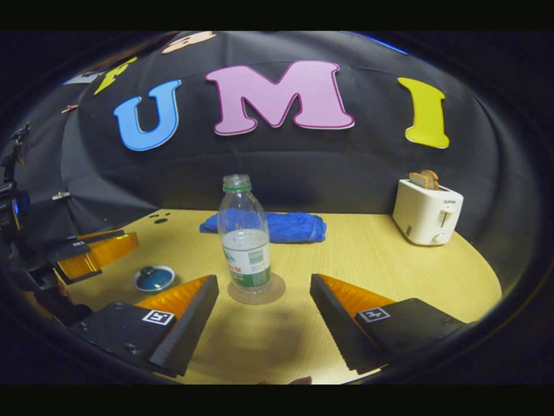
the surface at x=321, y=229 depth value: 46.9 cm
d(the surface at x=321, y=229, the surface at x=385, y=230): 20.0 cm
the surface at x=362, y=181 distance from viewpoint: 55.7 cm
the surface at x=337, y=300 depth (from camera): 10.7 cm
